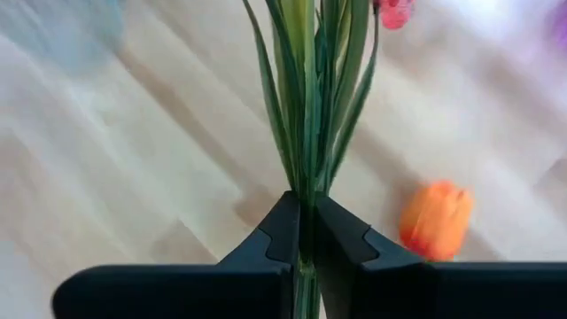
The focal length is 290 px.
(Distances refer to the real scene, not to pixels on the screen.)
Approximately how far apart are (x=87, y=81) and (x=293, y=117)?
17.9 cm

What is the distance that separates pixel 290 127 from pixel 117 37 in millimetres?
174

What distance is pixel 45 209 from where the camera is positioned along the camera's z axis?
0.196 m

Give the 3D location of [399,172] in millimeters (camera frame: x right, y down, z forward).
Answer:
(77, 10, 189)

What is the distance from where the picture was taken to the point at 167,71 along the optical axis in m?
0.204

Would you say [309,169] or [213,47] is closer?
[309,169]

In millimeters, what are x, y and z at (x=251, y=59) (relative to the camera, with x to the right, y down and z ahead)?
(-21, -68, 202)

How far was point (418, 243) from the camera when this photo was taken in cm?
16.1

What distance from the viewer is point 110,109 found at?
0.664 ft

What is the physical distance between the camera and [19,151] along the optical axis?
0.201 metres

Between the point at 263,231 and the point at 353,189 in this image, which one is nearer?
the point at 263,231

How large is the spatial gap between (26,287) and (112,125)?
122 millimetres

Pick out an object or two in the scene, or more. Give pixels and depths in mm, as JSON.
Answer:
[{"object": "orange bud", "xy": [436, 217], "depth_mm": 157}]

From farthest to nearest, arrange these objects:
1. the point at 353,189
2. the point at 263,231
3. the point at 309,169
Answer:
1. the point at 353,189
2. the point at 309,169
3. the point at 263,231

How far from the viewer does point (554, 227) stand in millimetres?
181

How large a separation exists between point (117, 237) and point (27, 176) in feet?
0.261

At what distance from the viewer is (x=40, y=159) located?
0.200 metres

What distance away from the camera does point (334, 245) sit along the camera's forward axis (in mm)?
72
